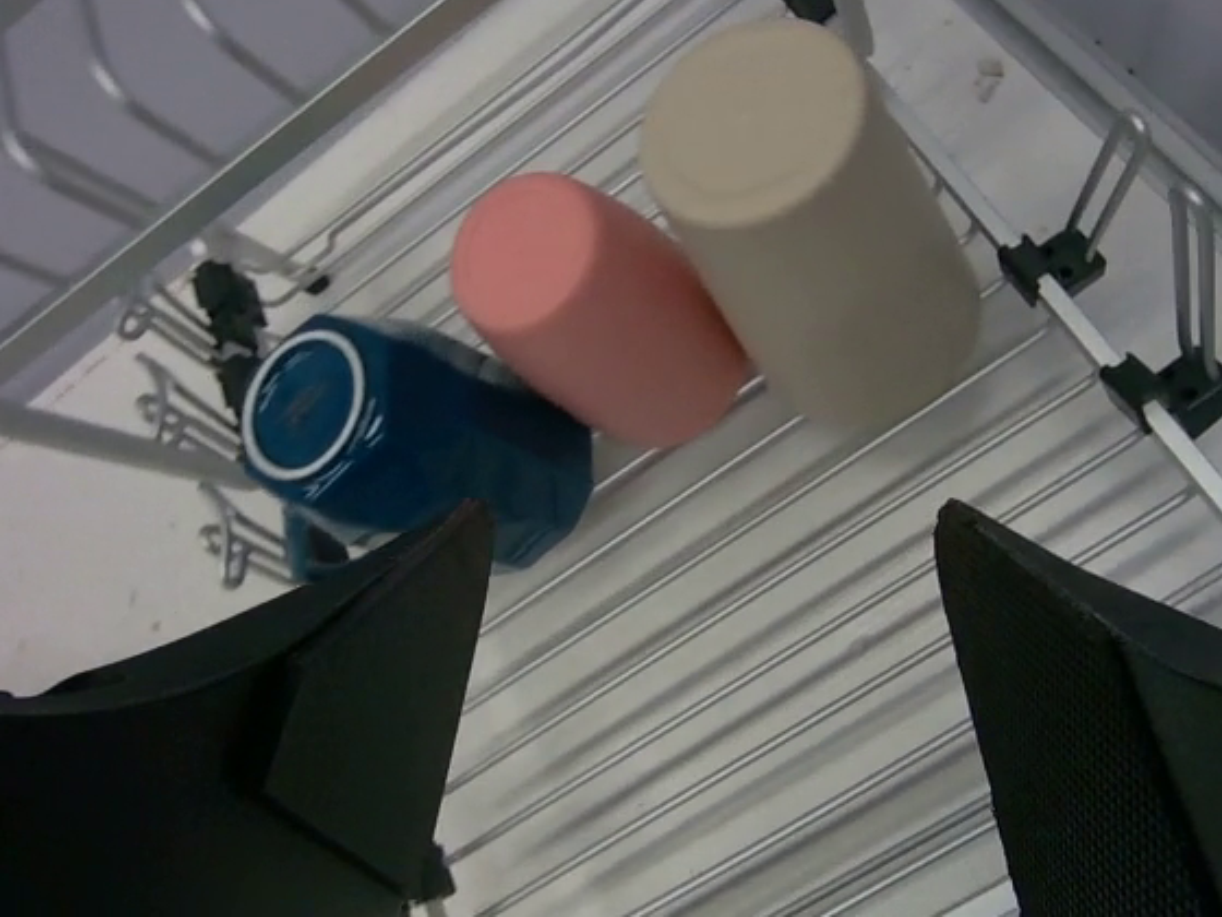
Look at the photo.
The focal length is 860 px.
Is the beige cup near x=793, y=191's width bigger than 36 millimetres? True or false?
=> true
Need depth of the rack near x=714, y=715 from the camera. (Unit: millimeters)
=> 345
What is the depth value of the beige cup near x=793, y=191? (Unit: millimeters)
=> 200
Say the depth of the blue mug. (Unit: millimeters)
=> 251
